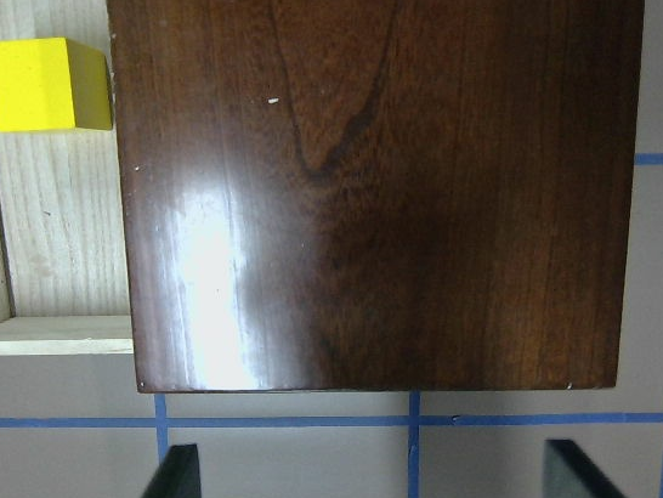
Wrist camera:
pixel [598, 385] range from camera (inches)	12.1
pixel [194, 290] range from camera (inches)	12.0
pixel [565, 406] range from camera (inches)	21.5
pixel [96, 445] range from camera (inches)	22.2
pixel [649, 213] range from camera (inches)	20.0
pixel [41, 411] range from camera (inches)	21.9
